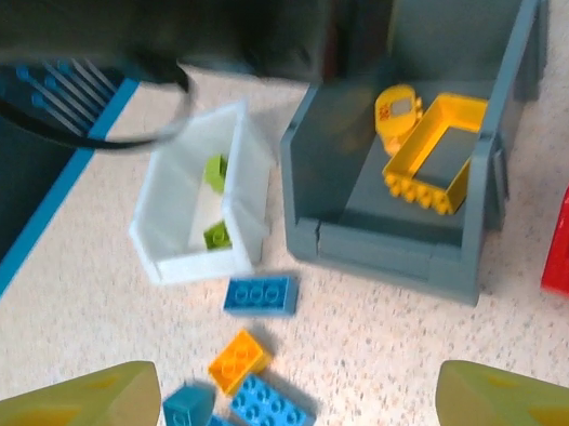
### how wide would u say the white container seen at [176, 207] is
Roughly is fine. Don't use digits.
thirteen centimetres

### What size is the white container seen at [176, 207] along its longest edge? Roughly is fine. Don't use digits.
eighteen centimetres

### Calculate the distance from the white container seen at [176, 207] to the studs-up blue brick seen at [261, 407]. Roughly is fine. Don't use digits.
twenty-four centimetres

